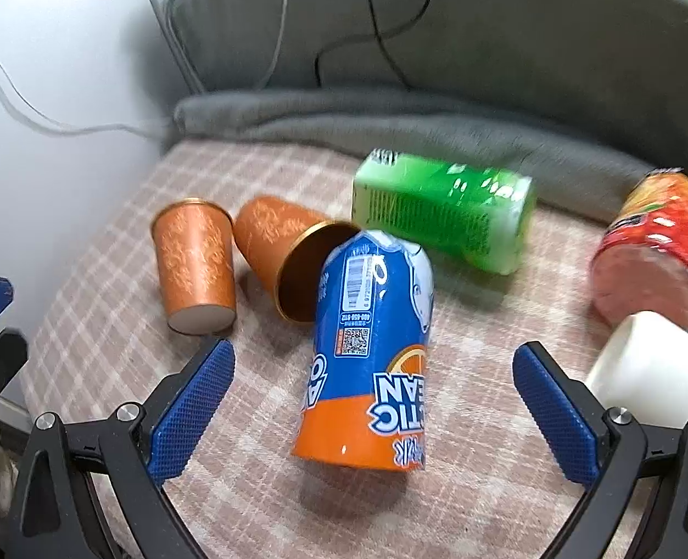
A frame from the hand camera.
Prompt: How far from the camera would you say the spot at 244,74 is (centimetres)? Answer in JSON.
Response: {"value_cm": 36.8}

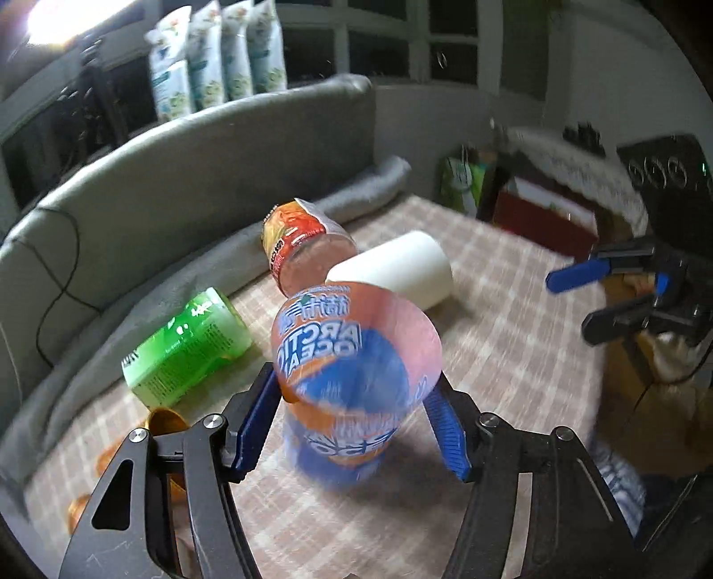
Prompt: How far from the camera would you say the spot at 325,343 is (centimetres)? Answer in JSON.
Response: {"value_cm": 9.7}

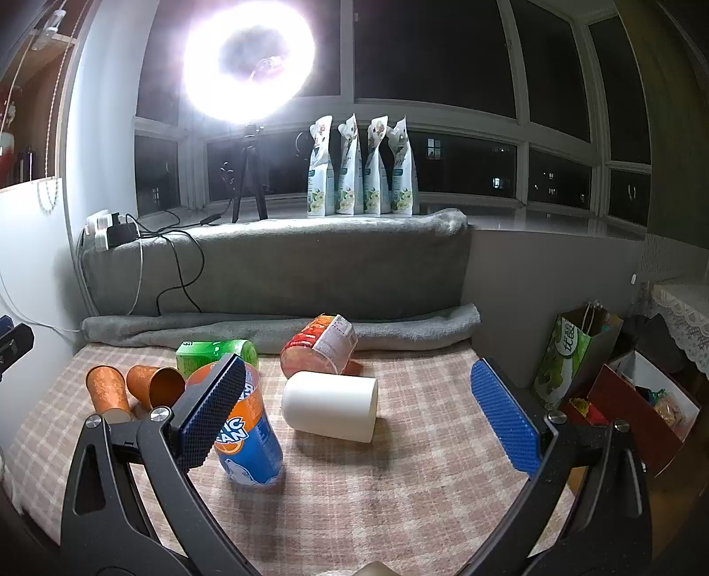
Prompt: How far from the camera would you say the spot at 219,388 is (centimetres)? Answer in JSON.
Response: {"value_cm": 8.5}

